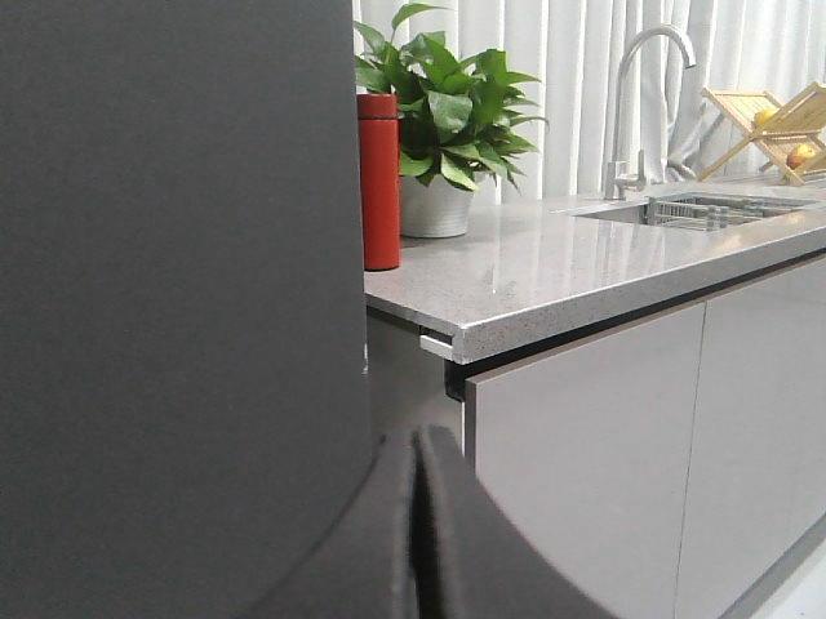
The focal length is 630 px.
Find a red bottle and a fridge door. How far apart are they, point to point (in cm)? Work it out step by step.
Red bottle: pixel (380, 181), depth ≈ 85.4 cm
Fridge door: pixel (181, 297), depth ≈ 41.7 cm
Difference in the image plane ≈ 18.8 cm
Depth difference = 85.4 - 41.7 = 43.7 cm
Distance = sqrt(difference in the image plane^2 + depth difference^2) = sqrt(18.8^2 + 43.7^2) = 47.6 cm
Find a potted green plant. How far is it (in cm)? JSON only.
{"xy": [445, 123], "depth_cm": 96.9}
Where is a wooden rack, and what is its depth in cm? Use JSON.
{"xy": [775, 123], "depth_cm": 197.1}
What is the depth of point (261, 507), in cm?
48.8
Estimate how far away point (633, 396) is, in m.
0.873
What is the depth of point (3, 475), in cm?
36.3
